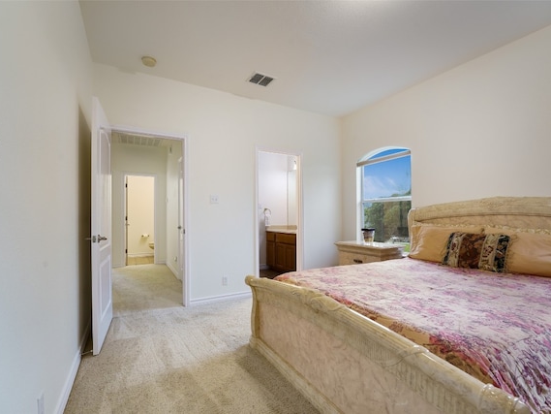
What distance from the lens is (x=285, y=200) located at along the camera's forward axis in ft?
19.4

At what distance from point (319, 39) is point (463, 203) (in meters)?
2.28

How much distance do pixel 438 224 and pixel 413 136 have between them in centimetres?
119

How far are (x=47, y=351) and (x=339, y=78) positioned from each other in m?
3.63

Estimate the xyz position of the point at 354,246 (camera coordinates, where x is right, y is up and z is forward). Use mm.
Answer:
(1059, -534, 3683)

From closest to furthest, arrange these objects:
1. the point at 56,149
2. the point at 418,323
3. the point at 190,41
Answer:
the point at 418,323 < the point at 56,149 < the point at 190,41

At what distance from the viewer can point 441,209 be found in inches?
126

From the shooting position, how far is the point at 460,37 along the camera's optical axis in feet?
8.54

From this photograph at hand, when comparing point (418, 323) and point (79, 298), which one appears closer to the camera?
point (418, 323)

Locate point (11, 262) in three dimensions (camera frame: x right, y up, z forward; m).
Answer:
(-1.00, -0.21, 0.98)

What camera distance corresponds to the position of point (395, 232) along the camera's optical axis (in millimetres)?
4021

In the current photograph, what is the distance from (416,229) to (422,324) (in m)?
2.28

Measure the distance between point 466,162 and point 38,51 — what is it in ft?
12.3

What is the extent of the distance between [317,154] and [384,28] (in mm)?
2182

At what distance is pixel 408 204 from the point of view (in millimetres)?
3823

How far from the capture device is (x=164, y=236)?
6383mm

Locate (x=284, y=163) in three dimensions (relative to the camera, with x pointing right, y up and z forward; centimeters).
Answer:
(18, 95, 589)

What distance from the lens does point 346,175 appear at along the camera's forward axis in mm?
4648

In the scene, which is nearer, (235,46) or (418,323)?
(418,323)

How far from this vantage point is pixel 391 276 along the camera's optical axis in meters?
2.05

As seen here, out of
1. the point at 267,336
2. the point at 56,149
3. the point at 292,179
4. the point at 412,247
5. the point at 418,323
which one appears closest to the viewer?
the point at 418,323

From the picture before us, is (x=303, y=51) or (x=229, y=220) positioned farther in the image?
(x=229, y=220)

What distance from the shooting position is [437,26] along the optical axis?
2.45 meters
